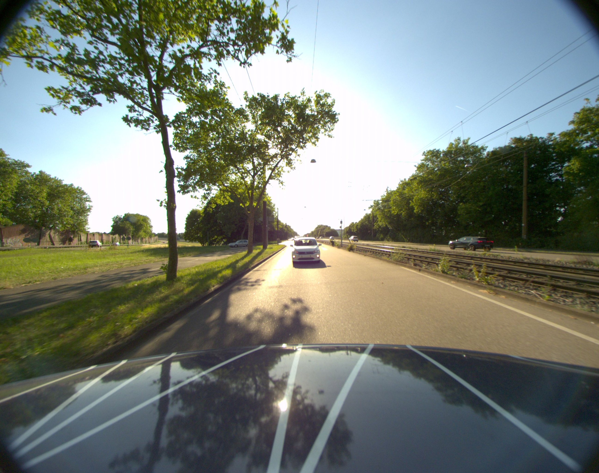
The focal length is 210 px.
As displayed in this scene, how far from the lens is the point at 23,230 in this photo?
134ft

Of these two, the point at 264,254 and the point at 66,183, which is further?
the point at 66,183

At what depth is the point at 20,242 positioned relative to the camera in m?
40.1

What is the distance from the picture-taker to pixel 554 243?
22.5 metres

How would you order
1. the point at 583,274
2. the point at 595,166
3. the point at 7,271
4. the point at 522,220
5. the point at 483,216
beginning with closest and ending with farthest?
the point at 583,274 < the point at 7,271 < the point at 595,166 < the point at 522,220 < the point at 483,216

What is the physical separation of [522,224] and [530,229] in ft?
5.44

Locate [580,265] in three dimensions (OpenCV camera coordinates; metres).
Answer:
(12.90, 1.25, 9.68)

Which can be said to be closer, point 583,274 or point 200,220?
point 583,274

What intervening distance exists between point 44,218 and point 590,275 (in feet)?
258

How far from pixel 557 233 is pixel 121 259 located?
4468 centimetres

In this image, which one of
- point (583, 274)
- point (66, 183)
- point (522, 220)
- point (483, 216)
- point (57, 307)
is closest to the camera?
point (57, 307)

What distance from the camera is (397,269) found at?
9582 mm

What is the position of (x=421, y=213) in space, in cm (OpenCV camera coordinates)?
(2520, -531, 4394)

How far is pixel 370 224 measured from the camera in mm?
77008

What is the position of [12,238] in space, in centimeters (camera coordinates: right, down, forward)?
(-5255, -7, 3840)

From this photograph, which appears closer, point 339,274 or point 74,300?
point 74,300

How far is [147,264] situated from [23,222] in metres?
54.6

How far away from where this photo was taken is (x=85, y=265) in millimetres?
13105

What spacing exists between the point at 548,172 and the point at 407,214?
22.4 m

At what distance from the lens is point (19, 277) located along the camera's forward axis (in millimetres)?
8998

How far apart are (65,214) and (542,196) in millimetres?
88401

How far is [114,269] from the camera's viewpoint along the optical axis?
1125 centimetres

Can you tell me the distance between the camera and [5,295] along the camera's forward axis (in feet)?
21.5
